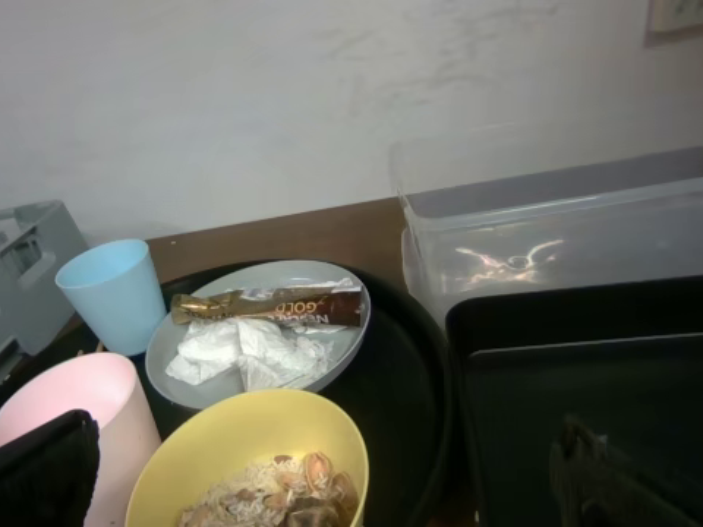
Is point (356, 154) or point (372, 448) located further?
point (356, 154)

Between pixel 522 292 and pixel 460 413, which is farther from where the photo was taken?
pixel 522 292

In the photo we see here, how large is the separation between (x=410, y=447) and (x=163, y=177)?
479mm

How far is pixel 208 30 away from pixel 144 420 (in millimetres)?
443

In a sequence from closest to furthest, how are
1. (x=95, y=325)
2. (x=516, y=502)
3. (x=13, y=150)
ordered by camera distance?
(x=516, y=502), (x=95, y=325), (x=13, y=150)

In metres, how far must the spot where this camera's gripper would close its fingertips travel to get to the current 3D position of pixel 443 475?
0.17

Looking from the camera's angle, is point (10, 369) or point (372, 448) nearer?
point (372, 448)

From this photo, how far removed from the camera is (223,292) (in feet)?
1.46

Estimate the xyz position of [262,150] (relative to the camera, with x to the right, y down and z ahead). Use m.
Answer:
(-0.112, -0.143, 0.592)

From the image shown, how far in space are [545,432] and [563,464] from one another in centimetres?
21.0

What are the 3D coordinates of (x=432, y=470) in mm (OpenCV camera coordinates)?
(41, 107, 247)

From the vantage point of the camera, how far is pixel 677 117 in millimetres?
595

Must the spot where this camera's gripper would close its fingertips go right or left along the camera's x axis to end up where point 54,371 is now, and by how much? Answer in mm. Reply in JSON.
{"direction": "left", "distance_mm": 167}

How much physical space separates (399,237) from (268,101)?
0.23 meters

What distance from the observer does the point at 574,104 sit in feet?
1.91

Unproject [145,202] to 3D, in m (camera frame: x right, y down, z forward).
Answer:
(-0.277, -0.082, 0.621)

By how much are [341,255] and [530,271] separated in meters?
0.22

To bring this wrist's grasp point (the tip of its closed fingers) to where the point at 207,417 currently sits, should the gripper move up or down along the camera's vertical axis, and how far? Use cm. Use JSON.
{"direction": "down", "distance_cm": 5.2}

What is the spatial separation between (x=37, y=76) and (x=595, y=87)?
0.66 m

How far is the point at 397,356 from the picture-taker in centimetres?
35.6

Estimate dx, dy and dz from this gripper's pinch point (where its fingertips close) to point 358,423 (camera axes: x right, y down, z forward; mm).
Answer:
(10, 69, 213)

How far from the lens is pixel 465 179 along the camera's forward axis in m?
0.62

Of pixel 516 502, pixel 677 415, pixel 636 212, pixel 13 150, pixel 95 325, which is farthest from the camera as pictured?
pixel 13 150

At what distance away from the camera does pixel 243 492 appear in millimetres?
252

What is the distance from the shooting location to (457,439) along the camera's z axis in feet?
0.91

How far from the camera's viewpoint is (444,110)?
1.891ft

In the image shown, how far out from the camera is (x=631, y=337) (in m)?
0.34
